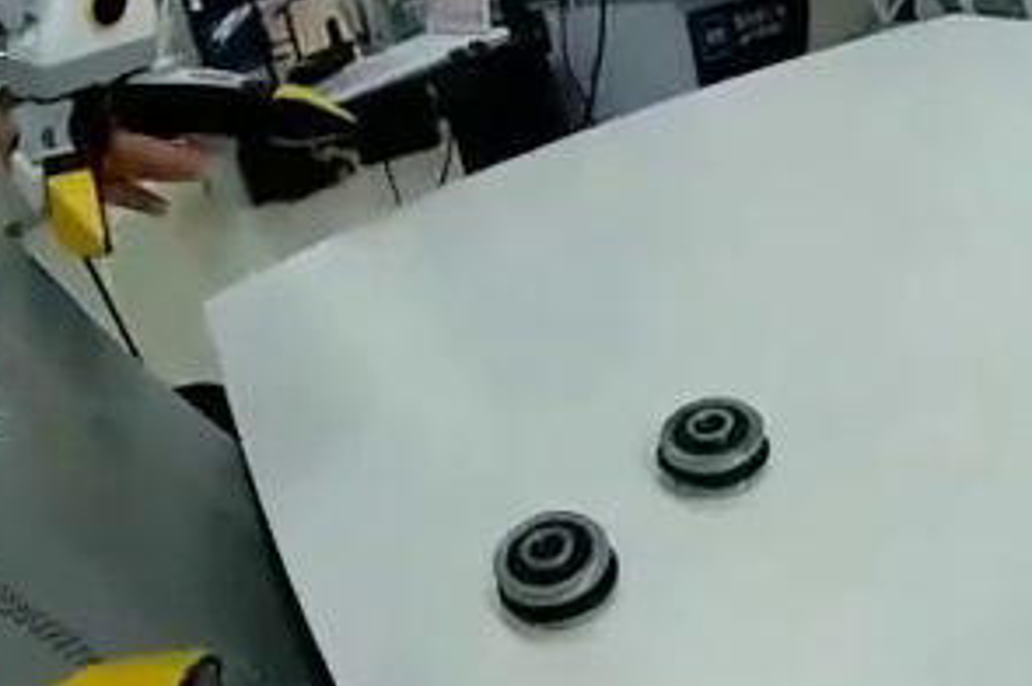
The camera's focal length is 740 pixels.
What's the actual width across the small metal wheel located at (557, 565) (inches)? 1.6
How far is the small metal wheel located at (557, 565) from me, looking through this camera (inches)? 9.5
